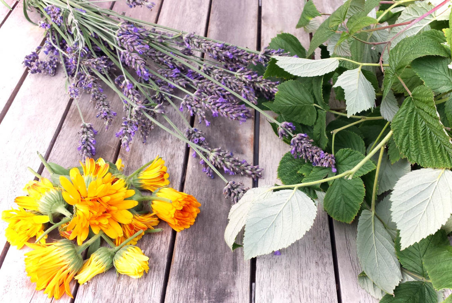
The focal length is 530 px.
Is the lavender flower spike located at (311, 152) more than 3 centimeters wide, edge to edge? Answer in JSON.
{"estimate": false}
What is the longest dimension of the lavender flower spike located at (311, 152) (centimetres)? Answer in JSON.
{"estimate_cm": 4}
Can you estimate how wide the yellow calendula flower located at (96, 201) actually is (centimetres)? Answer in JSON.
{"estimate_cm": 6}
